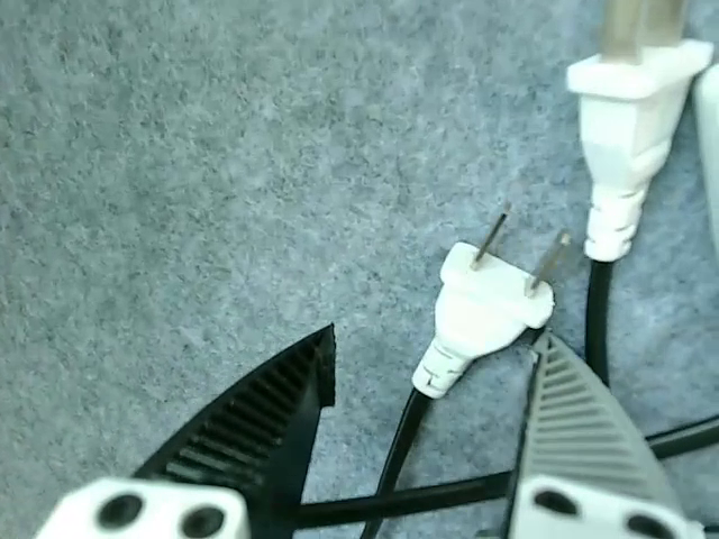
From this vantage point, how far off is the loose white two-prong plug seen at [489, 303], in centimeters? Leave out the unit. 11.3
Which one is farther, camera-wise: the spot at pixel [565, 89] or the spot at pixel [495, 362]? spot at pixel [495, 362]
What's the camera's distance to the spot at pixel [257, 146], in centimeters? Leave out the unit. 12.2
Need depth of the spot at pixel [663, 460] from the camera. Give it in centimeters. Leave out the unit. 11.7
depth from camera for the spot at pixel [646, 435]
Give it in centimeters. Leave out the unit. 11.6
How far is the spot at pixel [161, 265] from me, looking through this camera, in centimeters? Leave out the unit. 14.4
